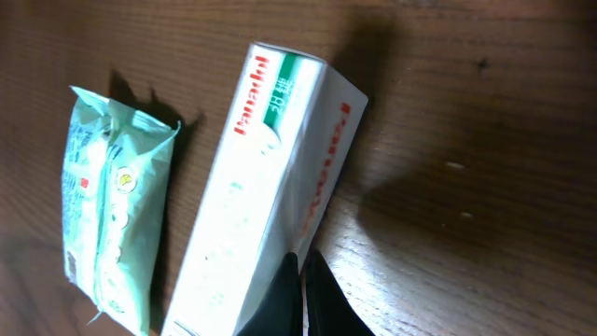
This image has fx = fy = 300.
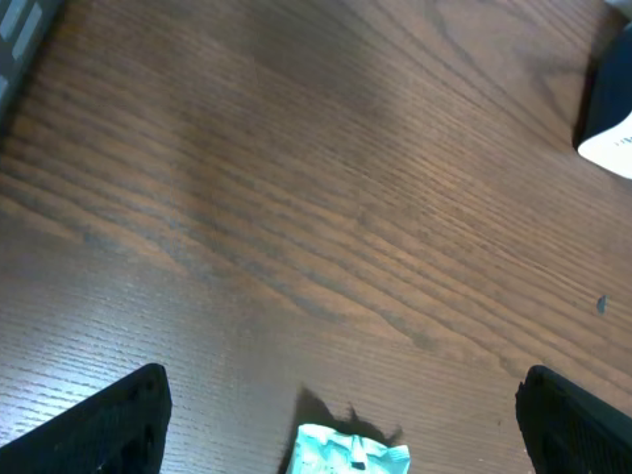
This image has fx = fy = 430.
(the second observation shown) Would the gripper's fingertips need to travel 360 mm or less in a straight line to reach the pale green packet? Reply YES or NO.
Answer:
YES
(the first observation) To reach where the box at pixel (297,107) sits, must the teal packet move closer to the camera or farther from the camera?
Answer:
closer
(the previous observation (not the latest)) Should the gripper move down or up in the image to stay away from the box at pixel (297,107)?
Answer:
down
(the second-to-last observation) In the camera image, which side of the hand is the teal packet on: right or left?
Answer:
left
